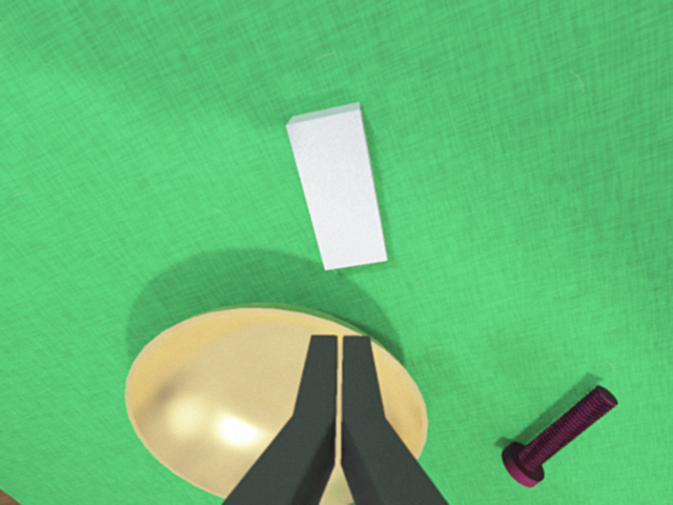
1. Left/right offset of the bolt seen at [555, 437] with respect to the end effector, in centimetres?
15.0 cm to the right, more or less.
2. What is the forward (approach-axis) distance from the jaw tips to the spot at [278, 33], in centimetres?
I'd say 13.0 cm.
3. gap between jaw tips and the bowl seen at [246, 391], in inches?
Roughly 8.5 in.
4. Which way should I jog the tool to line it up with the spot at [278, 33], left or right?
Left, I think.
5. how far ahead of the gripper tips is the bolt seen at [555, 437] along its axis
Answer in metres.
About 0.105 m, forward only.
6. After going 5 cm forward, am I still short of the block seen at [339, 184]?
yes
